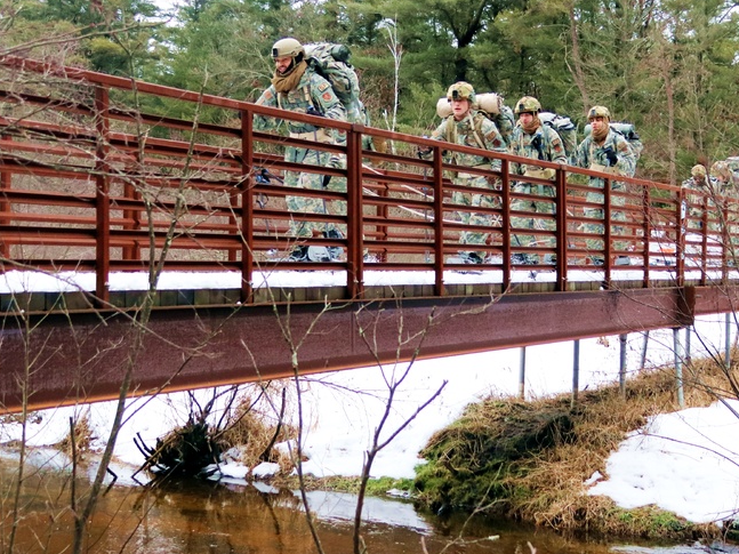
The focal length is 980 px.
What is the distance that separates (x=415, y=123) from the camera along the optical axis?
25912mm

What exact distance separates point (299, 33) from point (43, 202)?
22.4 meters

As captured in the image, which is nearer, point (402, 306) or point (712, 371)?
point (402, 306)

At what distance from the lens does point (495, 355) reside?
741 inches

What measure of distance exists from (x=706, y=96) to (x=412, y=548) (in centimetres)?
2317

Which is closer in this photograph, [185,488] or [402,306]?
[402,306]

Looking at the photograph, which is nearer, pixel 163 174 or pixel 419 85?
pixel 163 174

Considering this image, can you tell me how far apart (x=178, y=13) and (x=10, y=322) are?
1770 mm

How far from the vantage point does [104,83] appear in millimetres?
4830

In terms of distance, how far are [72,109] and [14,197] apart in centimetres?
72

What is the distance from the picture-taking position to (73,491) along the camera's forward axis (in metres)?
3.71

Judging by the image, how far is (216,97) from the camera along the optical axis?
576 cm

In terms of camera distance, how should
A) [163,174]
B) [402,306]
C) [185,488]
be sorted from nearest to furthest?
[163,174]
[402,306]
[185,488]

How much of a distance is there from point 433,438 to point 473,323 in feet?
19.0

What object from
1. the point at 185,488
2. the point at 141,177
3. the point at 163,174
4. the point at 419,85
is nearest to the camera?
the point at 141,177

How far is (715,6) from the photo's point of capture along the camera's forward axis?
99.6 ft

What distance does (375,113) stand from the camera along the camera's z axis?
84.6 ft

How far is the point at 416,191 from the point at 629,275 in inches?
205

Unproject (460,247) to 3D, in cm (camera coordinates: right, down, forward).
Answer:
(81, -26, 867)

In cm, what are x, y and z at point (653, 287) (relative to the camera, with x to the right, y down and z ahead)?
(356, 13, 1212)

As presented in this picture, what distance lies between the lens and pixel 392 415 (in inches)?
580

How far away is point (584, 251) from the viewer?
10856 millimetres

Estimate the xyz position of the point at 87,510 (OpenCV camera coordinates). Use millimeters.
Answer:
(-1087, 899, 3842)
